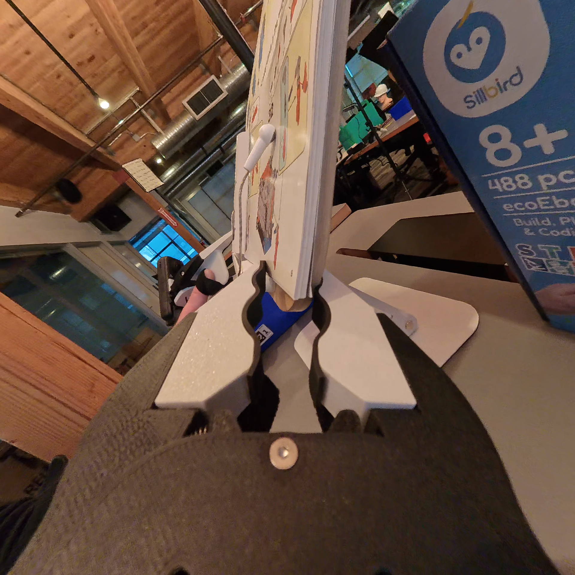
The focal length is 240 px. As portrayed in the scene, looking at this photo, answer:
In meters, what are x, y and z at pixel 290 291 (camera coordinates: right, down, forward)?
(0.001, 0.002, 0.098)

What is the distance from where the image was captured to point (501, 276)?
253 mm

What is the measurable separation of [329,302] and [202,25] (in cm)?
514.3

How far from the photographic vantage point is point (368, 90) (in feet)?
9.71

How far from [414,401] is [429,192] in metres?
2.61

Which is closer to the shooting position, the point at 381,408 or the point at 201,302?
the point at 381,408

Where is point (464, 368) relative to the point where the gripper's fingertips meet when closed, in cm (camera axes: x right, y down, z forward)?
(14.7, 8.2, 4.8)

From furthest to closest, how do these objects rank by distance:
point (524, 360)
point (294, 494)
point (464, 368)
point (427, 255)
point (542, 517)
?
point (427, 255), point (464, 368), point (524, 360), point (542, 517), point (294, 494)

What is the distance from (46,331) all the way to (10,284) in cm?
347.6

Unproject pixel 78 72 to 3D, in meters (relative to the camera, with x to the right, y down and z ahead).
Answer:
(-2.491, -2.555, 2.868)

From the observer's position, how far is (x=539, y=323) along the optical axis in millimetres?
188

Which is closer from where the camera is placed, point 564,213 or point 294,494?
point 294,494

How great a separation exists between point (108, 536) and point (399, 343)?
0.08 meters

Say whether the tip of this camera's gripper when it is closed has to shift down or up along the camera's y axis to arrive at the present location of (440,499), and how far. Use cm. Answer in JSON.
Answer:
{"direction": "down", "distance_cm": 5.3}

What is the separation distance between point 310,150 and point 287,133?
3.3 cm

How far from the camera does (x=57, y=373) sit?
0.60 meters

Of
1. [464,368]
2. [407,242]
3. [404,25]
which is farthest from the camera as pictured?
[407,242]

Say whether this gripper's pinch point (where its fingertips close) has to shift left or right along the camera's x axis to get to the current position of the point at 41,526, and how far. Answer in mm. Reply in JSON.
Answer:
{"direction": "left", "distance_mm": 45}

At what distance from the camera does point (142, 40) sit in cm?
315.1

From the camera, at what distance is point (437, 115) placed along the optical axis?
0.12 meters

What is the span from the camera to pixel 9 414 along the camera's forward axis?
55.0cm

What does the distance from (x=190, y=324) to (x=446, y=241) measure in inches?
14.57

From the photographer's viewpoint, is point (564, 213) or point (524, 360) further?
point (524, 360)

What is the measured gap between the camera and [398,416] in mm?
60

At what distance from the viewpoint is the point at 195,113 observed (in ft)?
12.98

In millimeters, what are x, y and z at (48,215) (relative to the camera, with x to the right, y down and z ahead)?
(-3781, -1142, 3824)

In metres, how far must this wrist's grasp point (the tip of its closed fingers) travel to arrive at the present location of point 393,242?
0.35
